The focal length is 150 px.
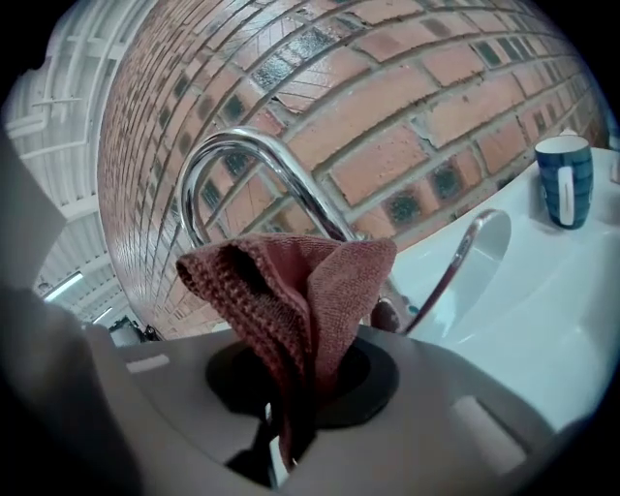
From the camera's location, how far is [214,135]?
91mm

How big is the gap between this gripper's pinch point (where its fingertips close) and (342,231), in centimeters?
7.7

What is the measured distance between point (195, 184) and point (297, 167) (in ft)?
0.349

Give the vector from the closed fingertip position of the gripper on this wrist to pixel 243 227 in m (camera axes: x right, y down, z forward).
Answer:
(-0.097, -0.082, 0.116)

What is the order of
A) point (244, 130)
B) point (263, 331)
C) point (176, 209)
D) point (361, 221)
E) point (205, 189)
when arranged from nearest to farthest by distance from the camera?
point (263, 331), point (244, 130), point (361, 221), point (205, 189), point (176, 209)

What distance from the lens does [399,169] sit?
13.8 centimetres

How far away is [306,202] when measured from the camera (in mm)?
109

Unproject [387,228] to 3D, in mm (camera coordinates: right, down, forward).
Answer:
(99, -21, 168)

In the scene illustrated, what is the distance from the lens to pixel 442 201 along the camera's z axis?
136mm

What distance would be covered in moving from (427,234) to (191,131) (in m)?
0.403

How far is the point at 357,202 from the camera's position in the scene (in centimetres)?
16.6

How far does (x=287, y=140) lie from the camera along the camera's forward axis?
157mm

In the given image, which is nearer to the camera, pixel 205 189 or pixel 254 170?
pixel 254 170

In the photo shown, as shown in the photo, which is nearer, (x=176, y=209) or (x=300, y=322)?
(x=300, y=322)

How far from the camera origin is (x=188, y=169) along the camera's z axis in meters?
0.103

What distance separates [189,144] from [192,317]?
609 mm

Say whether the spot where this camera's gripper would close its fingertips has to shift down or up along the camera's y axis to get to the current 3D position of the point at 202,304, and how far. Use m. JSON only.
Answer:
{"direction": "down", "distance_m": 0.133}

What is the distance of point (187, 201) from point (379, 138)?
215 mm

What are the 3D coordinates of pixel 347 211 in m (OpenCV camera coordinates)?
(0.048, -0.041, 0.174)

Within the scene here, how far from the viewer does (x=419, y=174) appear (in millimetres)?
133

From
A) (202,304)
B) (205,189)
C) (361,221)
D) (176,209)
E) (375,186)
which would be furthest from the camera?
(202,304)

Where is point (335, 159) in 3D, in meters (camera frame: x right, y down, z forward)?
(0.031, -0.099, 0.153)

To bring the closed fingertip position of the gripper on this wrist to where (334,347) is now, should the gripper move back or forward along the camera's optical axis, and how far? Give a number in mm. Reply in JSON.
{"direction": "back", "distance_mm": 43}

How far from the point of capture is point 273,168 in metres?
0.102

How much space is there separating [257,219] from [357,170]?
0.153 meters

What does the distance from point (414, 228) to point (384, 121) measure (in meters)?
0.129

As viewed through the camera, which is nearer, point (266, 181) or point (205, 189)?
point (266, 181)
